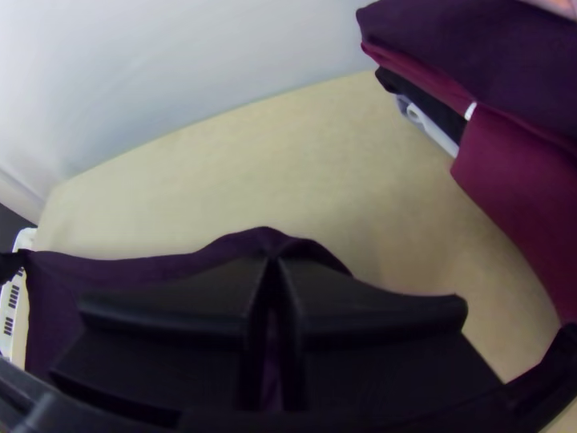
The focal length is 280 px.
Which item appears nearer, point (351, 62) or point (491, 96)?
point (491, 96)

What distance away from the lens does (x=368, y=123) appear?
0.218 metres

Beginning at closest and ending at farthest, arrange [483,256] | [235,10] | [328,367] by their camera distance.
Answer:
1. [328,367]
2. [483,256]
3. [235,10]

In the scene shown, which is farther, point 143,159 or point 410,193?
point 143,159

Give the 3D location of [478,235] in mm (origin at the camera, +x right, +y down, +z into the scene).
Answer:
(122, 16, 146)

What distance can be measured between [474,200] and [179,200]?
26.9 centimetres

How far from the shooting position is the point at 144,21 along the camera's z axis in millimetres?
245

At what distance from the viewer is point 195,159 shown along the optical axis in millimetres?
300

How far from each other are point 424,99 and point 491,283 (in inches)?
4.58

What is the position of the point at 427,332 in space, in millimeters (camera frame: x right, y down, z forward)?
(24, 21, 41)

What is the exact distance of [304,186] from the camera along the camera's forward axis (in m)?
0.220

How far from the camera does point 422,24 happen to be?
0.277 feet

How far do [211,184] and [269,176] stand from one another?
0.067m

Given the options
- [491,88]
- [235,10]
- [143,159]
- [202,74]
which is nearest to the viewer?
[491,88]

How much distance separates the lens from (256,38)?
0.277m

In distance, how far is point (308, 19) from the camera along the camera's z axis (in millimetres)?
251

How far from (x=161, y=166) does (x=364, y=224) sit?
26.9cm

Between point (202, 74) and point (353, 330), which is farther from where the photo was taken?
point (202, 74)

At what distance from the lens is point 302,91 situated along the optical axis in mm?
271

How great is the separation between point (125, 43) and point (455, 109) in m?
0.391

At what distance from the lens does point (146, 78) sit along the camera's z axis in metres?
0.332

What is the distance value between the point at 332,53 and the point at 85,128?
1.613ft

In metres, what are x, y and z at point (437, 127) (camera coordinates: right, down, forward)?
(0.081, -0.045, 0.127)
